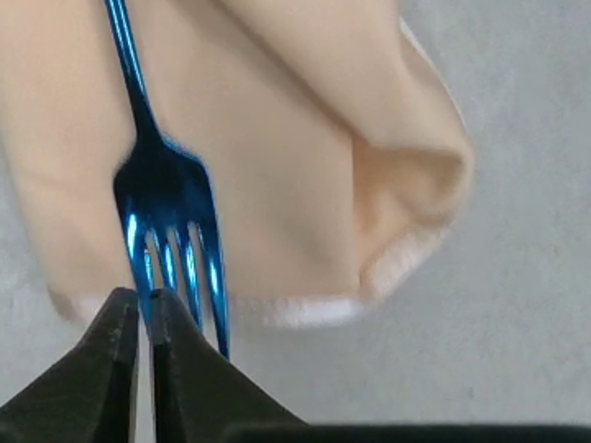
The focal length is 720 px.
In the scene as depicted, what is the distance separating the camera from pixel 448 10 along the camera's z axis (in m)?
0.191

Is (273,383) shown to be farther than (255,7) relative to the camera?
Yes

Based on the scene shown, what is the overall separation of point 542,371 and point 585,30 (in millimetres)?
103

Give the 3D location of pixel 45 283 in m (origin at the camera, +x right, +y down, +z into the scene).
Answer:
(-0.069, 0.017, 0.187)

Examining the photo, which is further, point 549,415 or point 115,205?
point 549,415

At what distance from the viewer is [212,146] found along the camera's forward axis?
0.171 m

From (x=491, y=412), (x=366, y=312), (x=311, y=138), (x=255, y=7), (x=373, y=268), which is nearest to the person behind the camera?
(x=255, y=7)

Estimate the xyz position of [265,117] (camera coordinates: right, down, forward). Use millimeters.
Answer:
(-8, -24, 166)

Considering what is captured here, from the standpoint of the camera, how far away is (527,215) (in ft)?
0.717

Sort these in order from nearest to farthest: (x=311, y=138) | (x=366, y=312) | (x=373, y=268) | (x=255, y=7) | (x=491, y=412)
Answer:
1. (x=255, y=7)
2. (x=311, y=138)
3. (x=373, y=268)
4. (x=366, y=312)
5. (x=491, y=412)

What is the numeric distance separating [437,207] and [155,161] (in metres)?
0.070

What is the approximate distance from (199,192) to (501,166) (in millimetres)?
87

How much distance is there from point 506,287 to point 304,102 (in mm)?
97

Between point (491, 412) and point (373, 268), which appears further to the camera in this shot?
point (491, 412)

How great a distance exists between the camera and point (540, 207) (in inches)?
8.61

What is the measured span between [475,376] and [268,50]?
129mm

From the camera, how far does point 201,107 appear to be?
0.547 feet

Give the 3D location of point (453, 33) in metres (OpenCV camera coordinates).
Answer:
(0.039, -0.048, 0.194)

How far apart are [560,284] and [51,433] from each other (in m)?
0.188

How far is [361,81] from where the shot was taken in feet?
0.507

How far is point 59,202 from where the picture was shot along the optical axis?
0.171 meters

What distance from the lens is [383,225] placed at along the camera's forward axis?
18.7 centimetres

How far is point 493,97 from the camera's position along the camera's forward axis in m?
0.203
